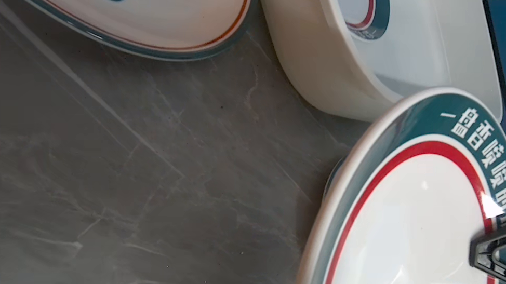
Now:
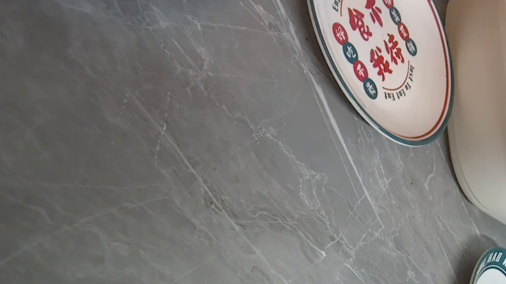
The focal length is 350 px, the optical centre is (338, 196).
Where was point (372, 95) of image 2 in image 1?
out of view
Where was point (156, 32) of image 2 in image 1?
out of view
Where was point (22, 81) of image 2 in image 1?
out of view
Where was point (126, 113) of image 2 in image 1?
out of view
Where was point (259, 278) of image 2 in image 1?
out of view
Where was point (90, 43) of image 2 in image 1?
out of view
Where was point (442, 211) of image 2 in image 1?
[277, 129]
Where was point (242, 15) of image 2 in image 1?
out of view
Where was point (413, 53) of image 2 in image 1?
out of view
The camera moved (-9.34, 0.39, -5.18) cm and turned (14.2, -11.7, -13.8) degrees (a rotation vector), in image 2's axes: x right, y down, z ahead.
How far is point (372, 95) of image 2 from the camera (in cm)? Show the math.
In image 1: out of view, so can't triangulate
Depth by eye ≈ 31.0 cm
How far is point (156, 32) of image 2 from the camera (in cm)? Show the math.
In image 1: out of view, so can't triangulate
Depth by eye ≈ 19.7 cm
